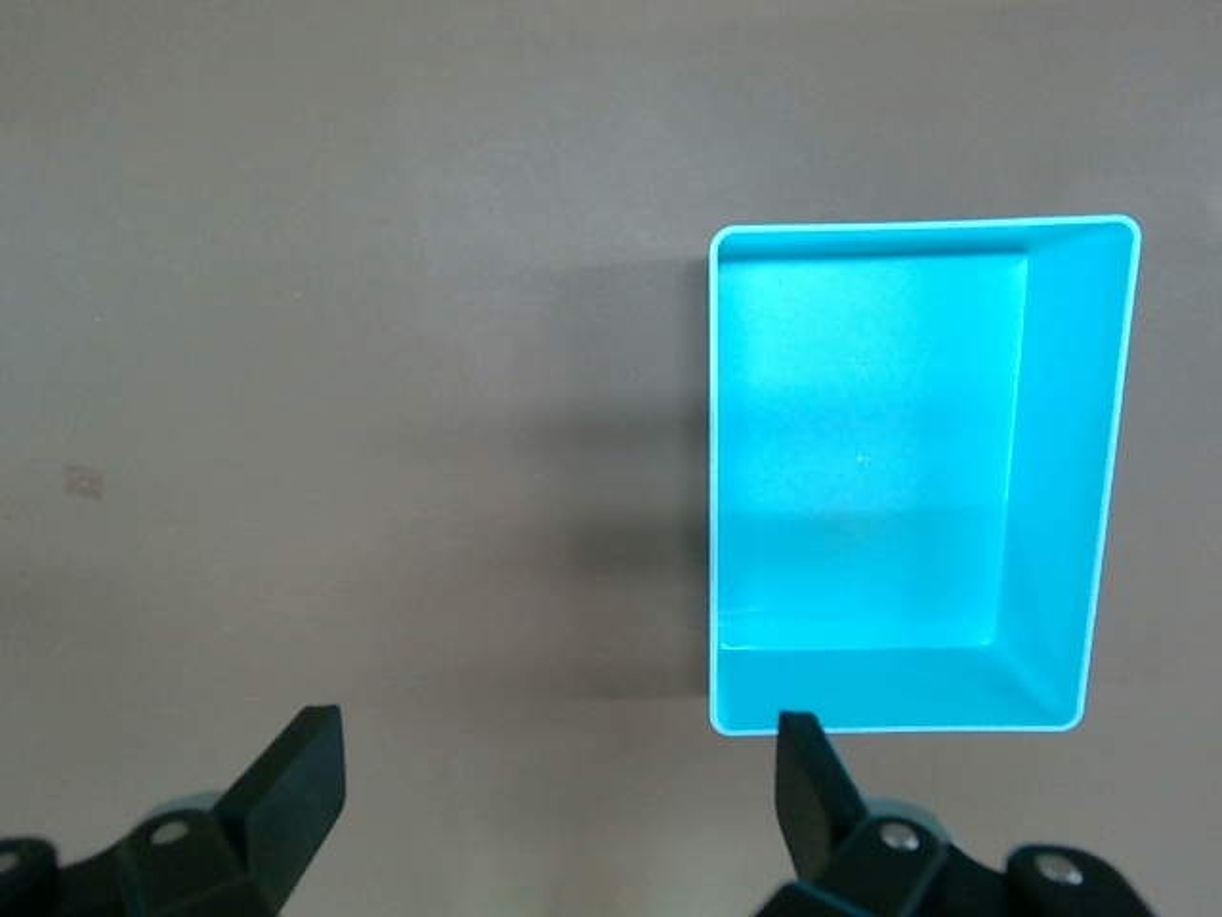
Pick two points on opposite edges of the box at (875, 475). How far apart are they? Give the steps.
Physical size ~ 25.0 cm
Edges: (711, 475), (1112, 475)
Size in the image = 1112 - 711 = 401 px
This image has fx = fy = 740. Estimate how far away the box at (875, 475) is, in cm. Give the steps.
Depth = focal length * physical size / size in the image = 740 * 25.0 / 401 = 46.1 cm
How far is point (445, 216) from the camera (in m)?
0.51
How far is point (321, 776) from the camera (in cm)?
14.0
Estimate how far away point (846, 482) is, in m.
0.54
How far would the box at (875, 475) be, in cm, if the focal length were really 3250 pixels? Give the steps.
Depth = focal length * physical size / size in the image = 3250 * 25.0 / 401 = 202.6 cm
